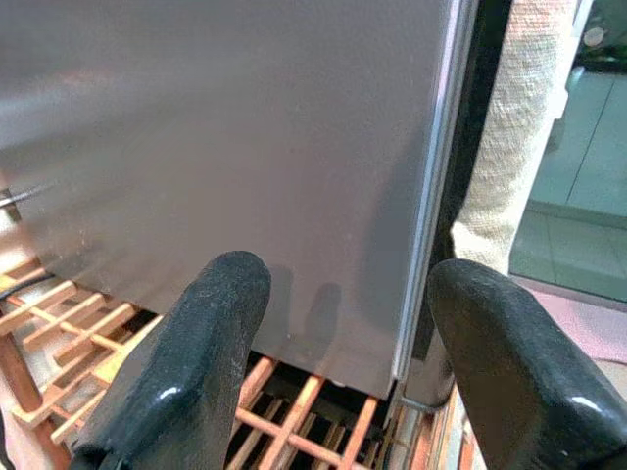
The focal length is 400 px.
1. I wonder if the spot at pixel (442, 172) is further away from the camera than the spot at pixel (81, 280). (Y/N)
N
2. Estimate depth: the spot at pixel (449, 88). Reply in plain English.
171 mm, roughly.
3. What's nearer the camera in this picture, the spot at pixel (501, 126) or the spot at pixel (340, 138)? Reply in plain English.
The spot at pixel (501, 126), I think.
4. Give an estimate of the distance between the spot at pixel (34, 315) and the spot at pixel (449, 88). Reply in plain English.
Best guess: 447 mm.
5. The spot at pixel (501, 168) is how far from the camera? Reply in plain English.
185 mm from the camera.
6. Find the distance between the spot at pixel (34, 315) and the camera. Reply in plain English.
I'd estimate 411 mm.
